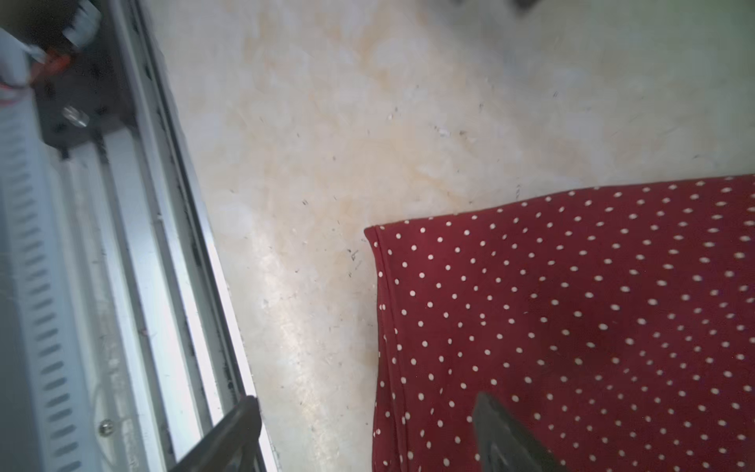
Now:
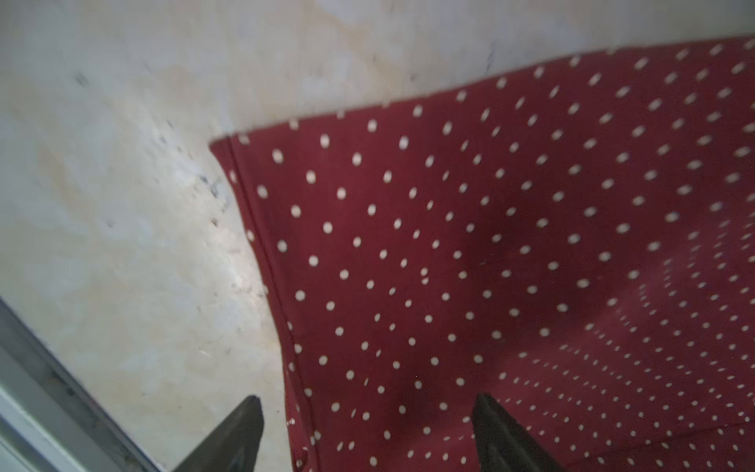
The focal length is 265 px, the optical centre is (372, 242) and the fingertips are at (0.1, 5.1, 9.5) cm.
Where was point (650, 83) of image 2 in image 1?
[627, 204]
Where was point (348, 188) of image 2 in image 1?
[434, 255]
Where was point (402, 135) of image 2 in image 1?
[465, 229]
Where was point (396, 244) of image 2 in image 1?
[462, 291]
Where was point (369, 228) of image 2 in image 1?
[445, 278]
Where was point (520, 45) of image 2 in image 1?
[535, 185]
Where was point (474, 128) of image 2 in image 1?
[510, 227]
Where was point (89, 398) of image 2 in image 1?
[240, 392]
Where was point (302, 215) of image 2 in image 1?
[407, 266]
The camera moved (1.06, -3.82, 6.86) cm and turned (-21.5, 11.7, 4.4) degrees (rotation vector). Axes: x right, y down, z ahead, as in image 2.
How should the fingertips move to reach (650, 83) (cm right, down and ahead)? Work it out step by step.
Same point in image 1: (627, 204)
Lens distortion: small
Without the rotation = (627, 204) rotated by (21.5, -11.7, -4.4) degrees = (557, 89)
Disparity in x = 557 − 650 = -93 px
Pixels from centre = 557 − 372 = 185 px
Depth = (focal length × move right − pixels from centre × move ahead) / disparity = (265 × 1.06 − 185 × 6.86) / (-93) = (280.9 − 1269.1) / (-93) = -988.2 / (-93) = 10.6 cm
Right of the camera ≈ 11.2 cm
Down from the camera ≈ -6.0 cm
Offset = (right, down, depth) − fingertips = (11.2, -6.0, 10.6) − (0.1, 5.1, 9.5) = (11.1, -11.1, 1.1) cm
If I closed now, would that point be between the fingertips? no
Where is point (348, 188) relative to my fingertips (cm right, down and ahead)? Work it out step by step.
Same point in image 1: (434, 255)
Lens distortion: small, but non-square pixels can throw off triangulation
Depth ≈ 10.6 cm
Right of the camera ≈ -1.0 cm
Down from the camera ≈ -2.0 cm
Offset = (right, down, depth) − fingertips = (-1.0, -2.0, 10.6) − (0.1, 5.1, 9.5) = (-1.1, -7.1, 1.1) cm
If I closed now, would that point be between the fingertips? no
